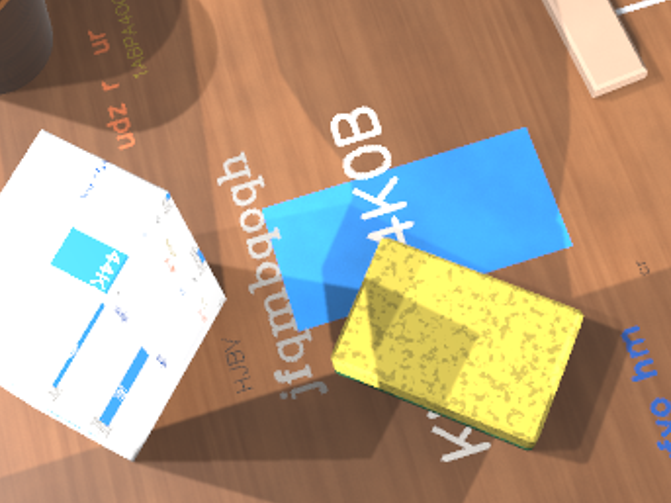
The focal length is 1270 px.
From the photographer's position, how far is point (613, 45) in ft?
2.15

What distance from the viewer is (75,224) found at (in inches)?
19.27

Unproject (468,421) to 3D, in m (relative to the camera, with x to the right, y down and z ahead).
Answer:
(0.063, 0.080, 0.600)

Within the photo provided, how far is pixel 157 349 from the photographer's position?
57.2 cm

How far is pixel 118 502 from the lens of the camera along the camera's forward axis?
614 mm

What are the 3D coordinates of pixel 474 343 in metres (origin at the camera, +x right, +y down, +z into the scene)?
(0.065, 0.043, 0.597)

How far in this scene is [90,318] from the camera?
0.48 m

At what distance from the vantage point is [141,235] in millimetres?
487

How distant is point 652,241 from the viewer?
0.64 metres

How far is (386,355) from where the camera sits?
598 millimetres

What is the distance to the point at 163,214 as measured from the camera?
19.63 inches
